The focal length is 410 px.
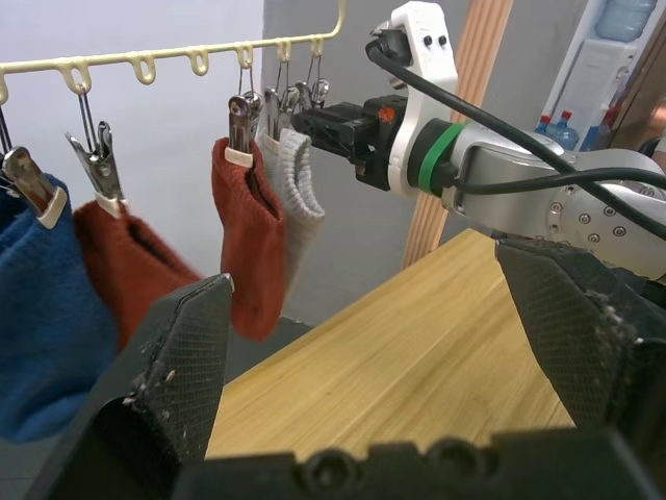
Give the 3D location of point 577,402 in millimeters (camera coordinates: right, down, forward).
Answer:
(46, 29, 75)

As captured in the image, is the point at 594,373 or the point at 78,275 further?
the point at 78,275

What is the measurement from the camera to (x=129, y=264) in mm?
273

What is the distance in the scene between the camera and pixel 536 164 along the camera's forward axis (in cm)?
22.1

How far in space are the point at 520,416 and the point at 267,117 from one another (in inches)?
13.51

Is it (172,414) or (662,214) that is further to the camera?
(662,214)

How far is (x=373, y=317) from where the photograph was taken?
450 mm

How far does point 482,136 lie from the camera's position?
24.4 centimetres

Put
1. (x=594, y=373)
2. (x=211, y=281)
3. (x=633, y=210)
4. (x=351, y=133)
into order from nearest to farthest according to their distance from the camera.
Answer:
(x=594, y=373) → (x=211, y=281) → (x=633, y=210) → (x=351, y=133)

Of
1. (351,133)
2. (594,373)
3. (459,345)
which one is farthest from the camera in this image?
(459,345)

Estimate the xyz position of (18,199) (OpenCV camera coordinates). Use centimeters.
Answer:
(-17.7, -2.7, 23.0)

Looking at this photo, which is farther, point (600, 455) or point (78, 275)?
point (78, 275)

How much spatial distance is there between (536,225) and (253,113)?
209 millimetres

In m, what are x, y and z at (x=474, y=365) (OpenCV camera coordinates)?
(0.145, 0.119, 0.414)

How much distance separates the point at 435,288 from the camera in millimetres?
507

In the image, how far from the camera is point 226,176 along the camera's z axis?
0.334 meters

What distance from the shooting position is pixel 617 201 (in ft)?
0.633

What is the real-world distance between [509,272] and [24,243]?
254mm

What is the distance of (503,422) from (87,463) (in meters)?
0.382

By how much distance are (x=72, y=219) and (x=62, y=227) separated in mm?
12

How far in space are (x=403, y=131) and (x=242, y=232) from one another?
156mm

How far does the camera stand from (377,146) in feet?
0.948

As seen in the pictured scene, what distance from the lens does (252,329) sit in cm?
40.4
